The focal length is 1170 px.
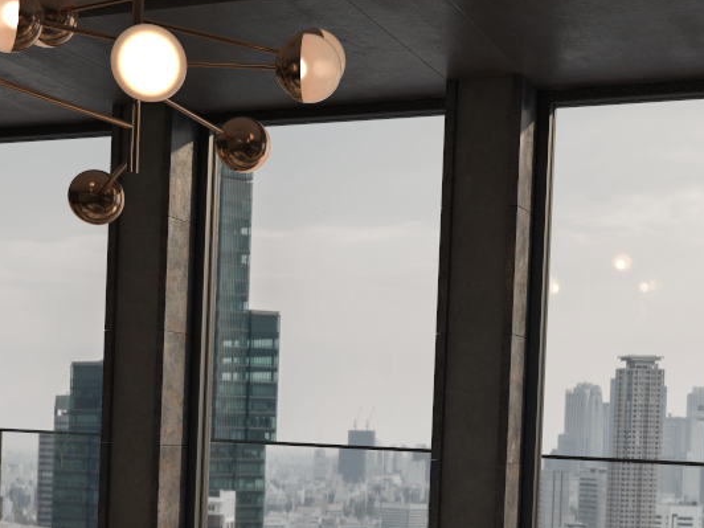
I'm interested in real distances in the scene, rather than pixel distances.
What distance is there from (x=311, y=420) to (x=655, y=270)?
1.94 metres

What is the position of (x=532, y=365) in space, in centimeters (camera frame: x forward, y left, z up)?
(560, -87, -49)

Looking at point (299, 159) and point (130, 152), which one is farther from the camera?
point (299, 159)

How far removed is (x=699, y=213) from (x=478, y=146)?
1.08m

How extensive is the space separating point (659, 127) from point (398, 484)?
2148mm

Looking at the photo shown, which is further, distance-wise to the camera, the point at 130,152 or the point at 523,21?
the point at 523,21

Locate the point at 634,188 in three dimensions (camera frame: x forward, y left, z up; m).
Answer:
(5.55, -1.33, 0.36)

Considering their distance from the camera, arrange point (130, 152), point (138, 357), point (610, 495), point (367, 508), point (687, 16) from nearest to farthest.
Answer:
point (130, 152), point (687, 16), point (610, 495), point (367, 508), point (138, 357)

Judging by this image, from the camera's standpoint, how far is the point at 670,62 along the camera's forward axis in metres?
5.27

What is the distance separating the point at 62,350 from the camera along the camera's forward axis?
271 inches

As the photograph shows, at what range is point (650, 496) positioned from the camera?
5293 mm

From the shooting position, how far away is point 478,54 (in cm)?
534

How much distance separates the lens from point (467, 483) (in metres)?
5.42

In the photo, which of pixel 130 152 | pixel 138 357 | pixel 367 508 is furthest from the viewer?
pixel 138 357

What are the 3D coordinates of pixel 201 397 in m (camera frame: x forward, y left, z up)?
(6.41, 0.82, -0.73)

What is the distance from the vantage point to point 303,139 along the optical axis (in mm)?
6369

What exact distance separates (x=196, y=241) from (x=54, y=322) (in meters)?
1.06

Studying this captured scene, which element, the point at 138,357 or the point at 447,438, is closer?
the point at 447,438

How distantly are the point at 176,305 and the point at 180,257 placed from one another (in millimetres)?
256

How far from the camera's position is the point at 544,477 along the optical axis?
18.1 feet

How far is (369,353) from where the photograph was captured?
6029mm

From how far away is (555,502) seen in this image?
18.0 feet

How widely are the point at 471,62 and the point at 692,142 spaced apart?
1.09 metres
